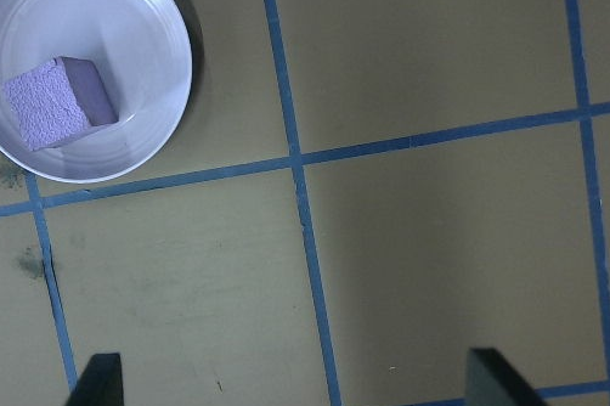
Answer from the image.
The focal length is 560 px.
how wide would u say the purple block @ (61,105) is
I need it in millimetres. No need to be exact.
It's about 74 millimetres across.
